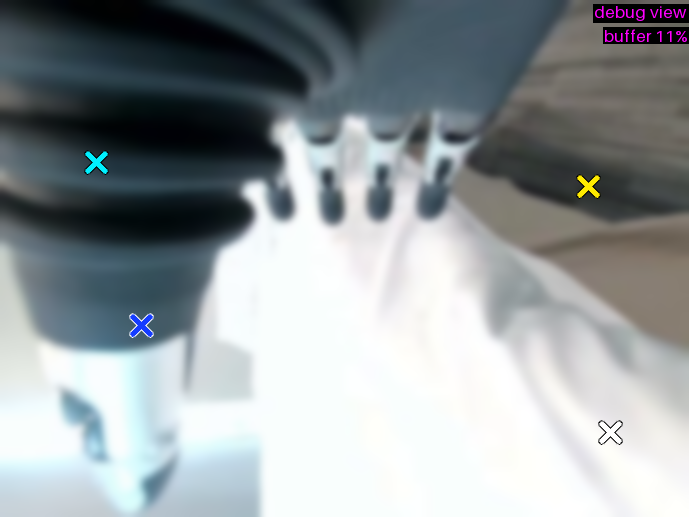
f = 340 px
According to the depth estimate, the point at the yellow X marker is 0.698 metres from the camera.
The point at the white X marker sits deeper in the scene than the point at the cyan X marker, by 0.106 metres.
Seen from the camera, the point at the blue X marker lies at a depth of 0.070 metres.
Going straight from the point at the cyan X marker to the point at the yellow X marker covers 0.877 metres.
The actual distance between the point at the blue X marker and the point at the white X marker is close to 0.200 metres.
